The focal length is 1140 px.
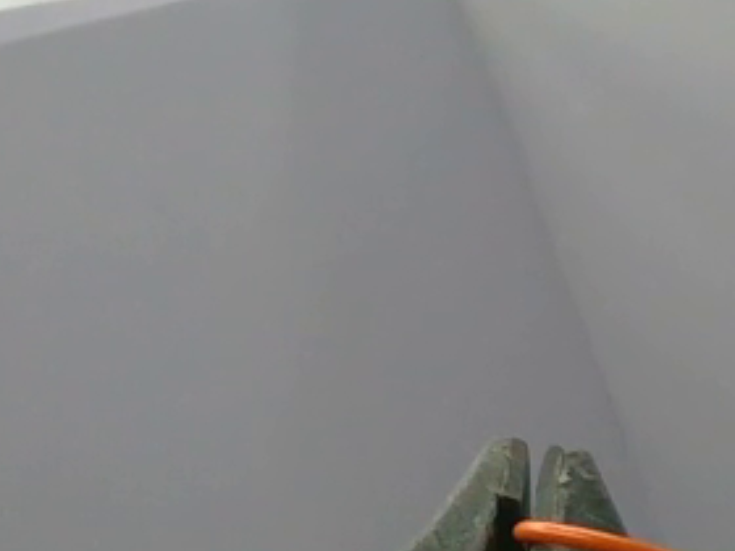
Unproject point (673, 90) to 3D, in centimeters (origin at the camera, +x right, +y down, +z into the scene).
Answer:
(22.2, -13.5, 80.8)

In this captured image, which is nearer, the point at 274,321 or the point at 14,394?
the point at 14,394

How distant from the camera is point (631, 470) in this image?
984mm

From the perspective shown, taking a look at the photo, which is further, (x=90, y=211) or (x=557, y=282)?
(x=557, y=282)

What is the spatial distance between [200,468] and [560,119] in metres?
0.388

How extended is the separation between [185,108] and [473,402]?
0.313m

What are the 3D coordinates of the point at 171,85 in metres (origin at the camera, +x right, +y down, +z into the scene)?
(-0.134, -0.135, 0.862)

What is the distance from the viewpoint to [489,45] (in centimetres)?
96.3

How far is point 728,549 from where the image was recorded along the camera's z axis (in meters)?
0.920

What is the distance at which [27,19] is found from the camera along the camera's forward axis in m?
0.862

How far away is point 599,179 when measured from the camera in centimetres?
90.7

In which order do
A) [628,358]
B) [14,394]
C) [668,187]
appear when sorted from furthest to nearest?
[628,358] → [668,187] → [14,394]

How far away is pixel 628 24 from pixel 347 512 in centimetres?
41.7

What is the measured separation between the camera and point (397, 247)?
914mm

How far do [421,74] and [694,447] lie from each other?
0.381 m

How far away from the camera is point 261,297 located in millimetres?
863

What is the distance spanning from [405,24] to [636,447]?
0.410 m

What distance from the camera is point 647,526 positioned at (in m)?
0.998

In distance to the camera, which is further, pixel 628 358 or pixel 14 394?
pixel 628 358

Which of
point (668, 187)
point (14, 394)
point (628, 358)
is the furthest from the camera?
point (628, 358)

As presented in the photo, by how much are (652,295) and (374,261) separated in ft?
0.732

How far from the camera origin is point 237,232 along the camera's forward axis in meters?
0.864

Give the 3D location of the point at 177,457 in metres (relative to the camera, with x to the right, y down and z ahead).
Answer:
(-0.126, 0.127, 0.818)
